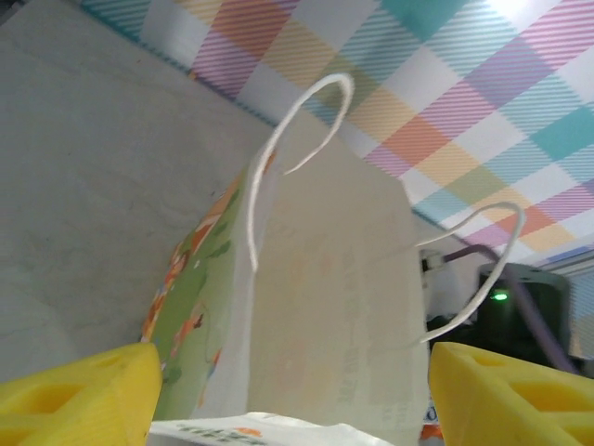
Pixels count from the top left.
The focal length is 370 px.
ok so the surface at 157,192 and the surface at 473,183, which one is further away from the camera in this shot
[A] the surface at 157,192
[B] the surface at 473,183
Answer: [B]
Judge whether the surface at 567,309 lies more than 15 inches away from the camera.
[A] Yes
[B] No
Answer: [B]
The surface at 567,309 and the surface at 514,142: distance?
[A] 40 inches
[B] 62 inches
[C] 17 inches
[D] 27 inches
Answer: [C]
How far off is the surface at 233,145 from whoever took this picture?
[A] 48 inches
[B] 23 inches
Answer: [B]
What depth does the camera see the surface at 514,142 at?
[A] 25 inches
[B] 8 inches
[C] 43 inches
[D] 14 inches
Answer: [A]
What's the camera's distance to the surface at 335,105?
[A] 15 inches
[B] 25 inches
Answer: [B]
What's the depth of the surface at 194,245 in this frame?
[A] 9 inches
[B] 14 inches
Answer: [B]
Measure how far the surface at 157,192 and the surface at 194,245 are from each other.
[A] 3 inches
[B] 6 inches
Answer: [B]
